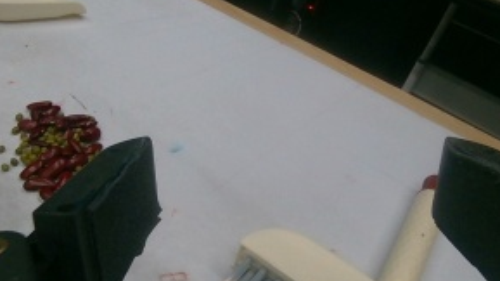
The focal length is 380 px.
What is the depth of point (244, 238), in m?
0.215
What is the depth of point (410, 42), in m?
1.625
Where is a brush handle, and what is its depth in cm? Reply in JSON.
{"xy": [405, 264], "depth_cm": 23.8}
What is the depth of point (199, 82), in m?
0.360
